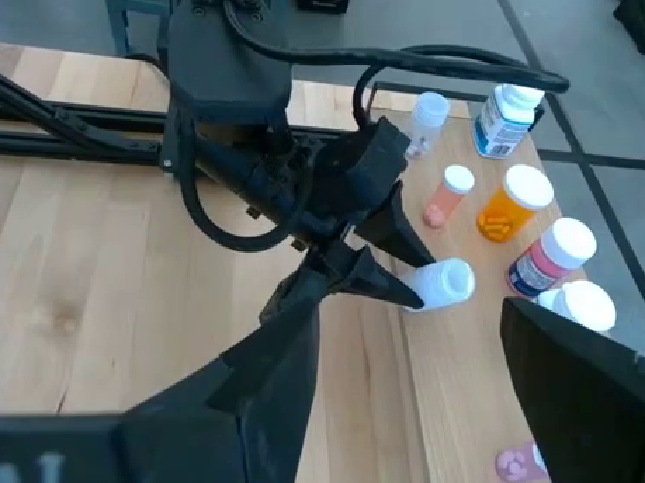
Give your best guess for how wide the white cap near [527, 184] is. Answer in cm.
Roughly 4.5 cm.
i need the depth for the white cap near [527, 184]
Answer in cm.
It's roughly 39.1 cm from the lens.
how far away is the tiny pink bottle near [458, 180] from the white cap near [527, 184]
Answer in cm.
They're about 6.4 cm apart.
